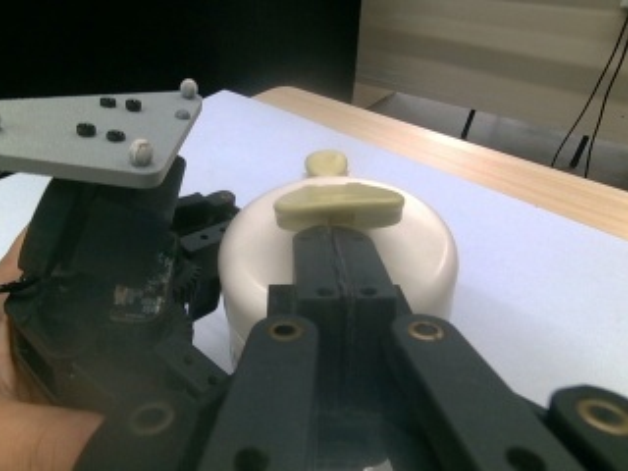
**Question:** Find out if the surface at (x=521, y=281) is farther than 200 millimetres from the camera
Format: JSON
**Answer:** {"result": true}

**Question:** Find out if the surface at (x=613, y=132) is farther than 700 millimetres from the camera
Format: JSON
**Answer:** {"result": true}

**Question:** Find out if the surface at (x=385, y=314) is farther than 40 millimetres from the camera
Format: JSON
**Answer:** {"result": true}

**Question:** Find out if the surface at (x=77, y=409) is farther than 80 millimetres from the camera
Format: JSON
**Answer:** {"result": true}

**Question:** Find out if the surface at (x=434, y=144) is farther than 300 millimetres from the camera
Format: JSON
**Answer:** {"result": true}

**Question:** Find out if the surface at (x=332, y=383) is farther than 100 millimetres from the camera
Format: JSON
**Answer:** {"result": false}

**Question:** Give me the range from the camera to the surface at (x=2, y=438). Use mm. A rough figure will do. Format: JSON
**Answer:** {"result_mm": 104}

